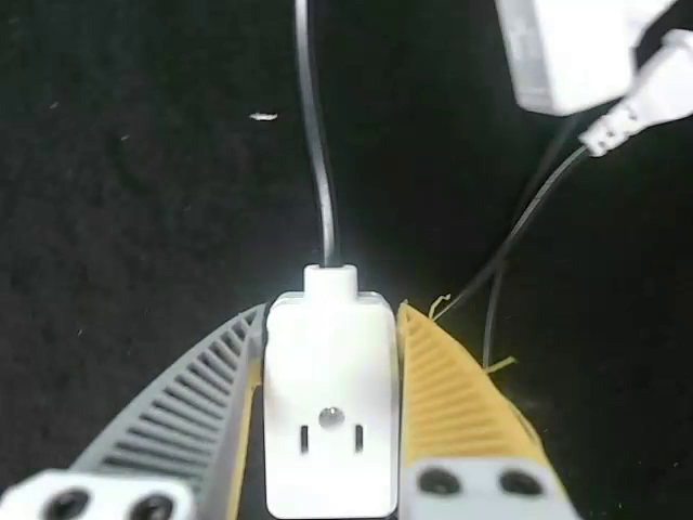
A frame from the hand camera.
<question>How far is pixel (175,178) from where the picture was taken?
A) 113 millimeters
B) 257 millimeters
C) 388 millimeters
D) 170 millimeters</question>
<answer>D</answer>
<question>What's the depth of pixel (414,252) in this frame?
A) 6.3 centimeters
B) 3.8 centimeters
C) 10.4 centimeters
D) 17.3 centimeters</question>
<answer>D</answer>
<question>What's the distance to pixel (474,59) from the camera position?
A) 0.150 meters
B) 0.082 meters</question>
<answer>A</answer>
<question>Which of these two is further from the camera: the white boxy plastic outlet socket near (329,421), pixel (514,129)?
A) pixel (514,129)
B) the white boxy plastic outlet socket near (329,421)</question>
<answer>A</answer>
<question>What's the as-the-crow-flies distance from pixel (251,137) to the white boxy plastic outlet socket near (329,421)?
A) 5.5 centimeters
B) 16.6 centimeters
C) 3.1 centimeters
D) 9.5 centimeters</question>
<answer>D</answer>
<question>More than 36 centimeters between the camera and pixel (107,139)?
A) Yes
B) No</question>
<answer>B</answer>
